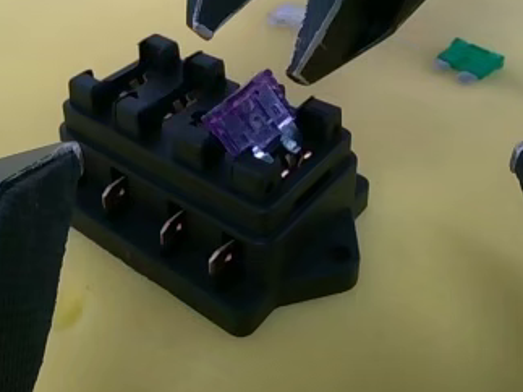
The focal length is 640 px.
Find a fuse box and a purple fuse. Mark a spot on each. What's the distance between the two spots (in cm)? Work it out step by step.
Fuse box: pixel (214, 196), depth ≈ 12.9 cm
Purple fuse: pixel (251, 119), depth ≈ 13.1 cm
Gap across the image ≈ 1.7 cm
Depth gap = 13.1 - 12.9 = 0.2 cm
Straight-line distance = √(gap across the image² + depth gap²) = √(1.7² + 0.2²) = 1.7 cm
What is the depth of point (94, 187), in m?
0.15
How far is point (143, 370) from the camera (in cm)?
12.2
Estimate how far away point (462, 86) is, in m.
0.20
